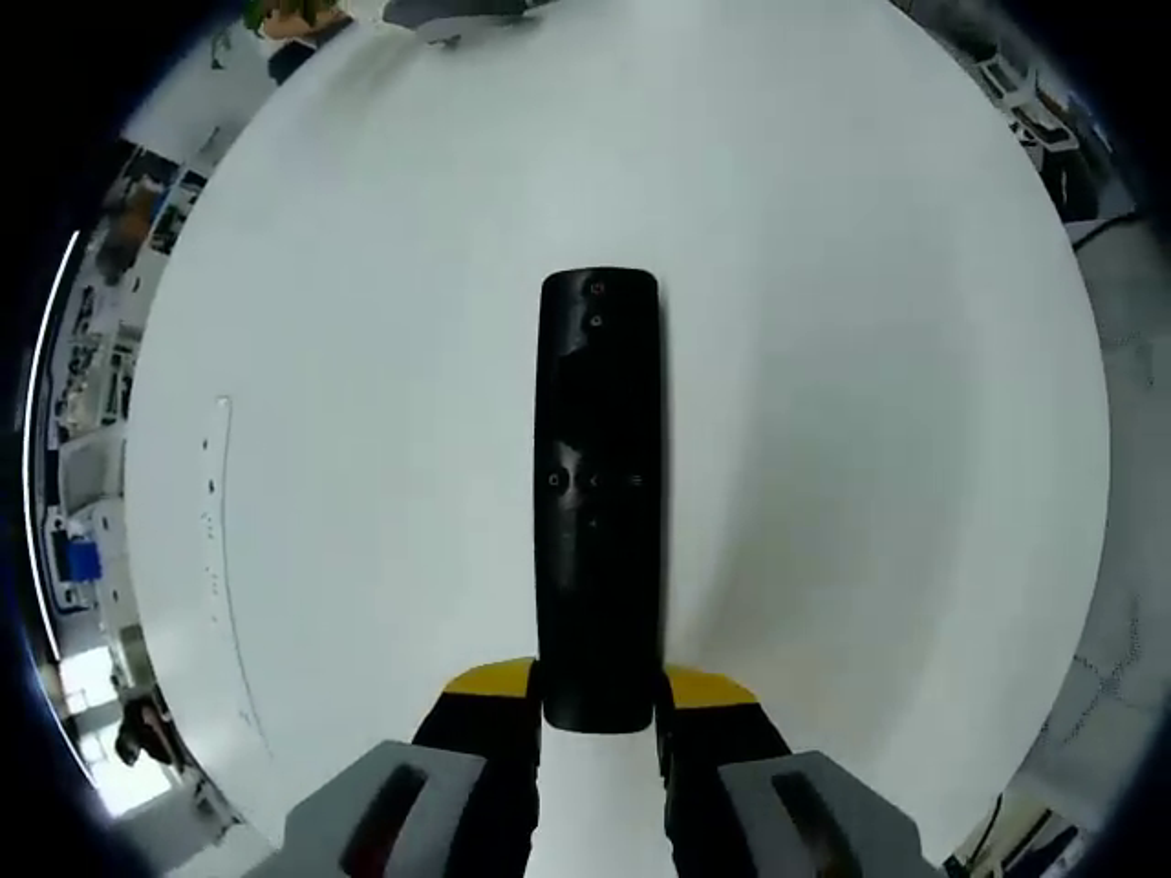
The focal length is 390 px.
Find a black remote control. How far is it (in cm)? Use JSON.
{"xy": [599, 346], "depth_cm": 10.9}
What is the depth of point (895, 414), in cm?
11.4
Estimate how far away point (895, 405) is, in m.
0.11
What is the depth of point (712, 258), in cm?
12.4
